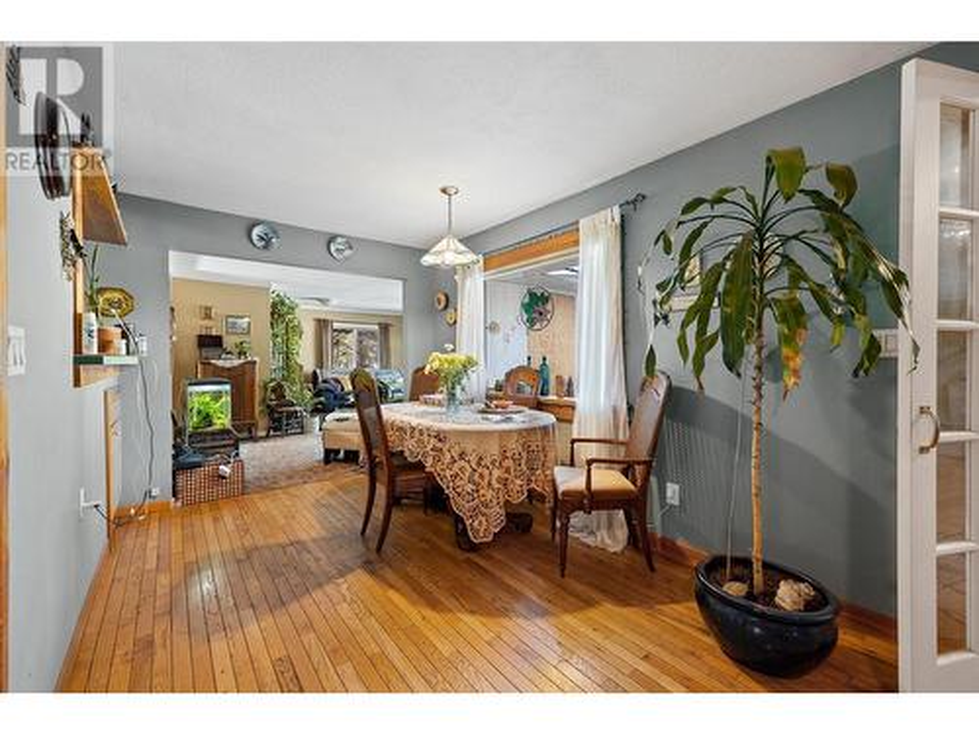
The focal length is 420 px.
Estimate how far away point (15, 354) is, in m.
1.013
